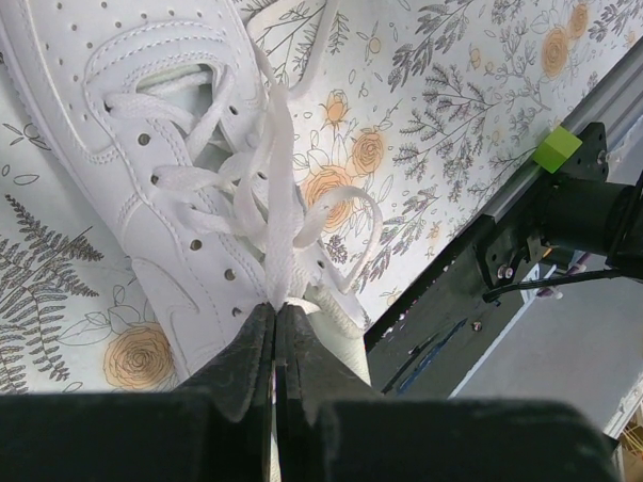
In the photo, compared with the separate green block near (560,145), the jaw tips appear lower.
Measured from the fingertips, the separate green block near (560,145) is 364 millimetres away.
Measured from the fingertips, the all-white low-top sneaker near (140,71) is 92 millimetres away.
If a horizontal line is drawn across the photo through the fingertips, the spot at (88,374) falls below it.
